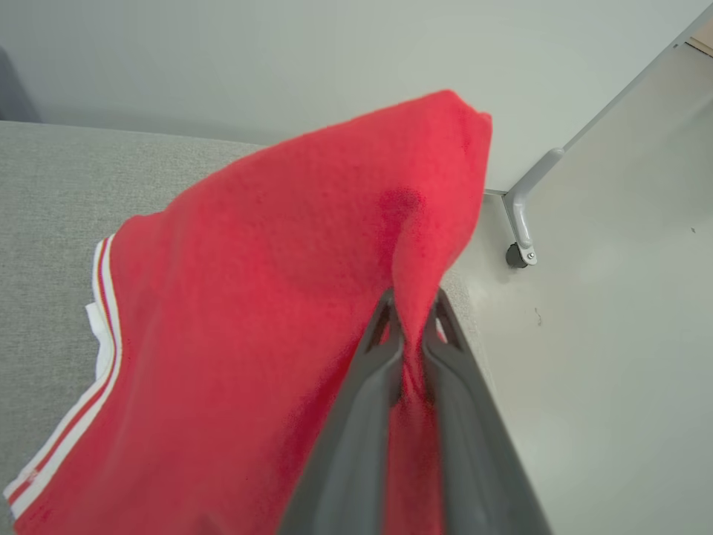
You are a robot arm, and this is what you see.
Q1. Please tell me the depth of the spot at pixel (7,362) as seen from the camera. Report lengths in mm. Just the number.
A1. 217

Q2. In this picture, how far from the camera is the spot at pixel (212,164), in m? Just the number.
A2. 0.324

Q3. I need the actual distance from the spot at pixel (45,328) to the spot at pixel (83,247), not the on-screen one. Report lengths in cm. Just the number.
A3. 5.6

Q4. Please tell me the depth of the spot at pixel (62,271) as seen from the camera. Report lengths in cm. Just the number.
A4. 24.7

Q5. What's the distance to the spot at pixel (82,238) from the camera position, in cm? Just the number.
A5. 26.0

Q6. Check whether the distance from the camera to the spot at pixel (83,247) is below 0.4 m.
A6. yep

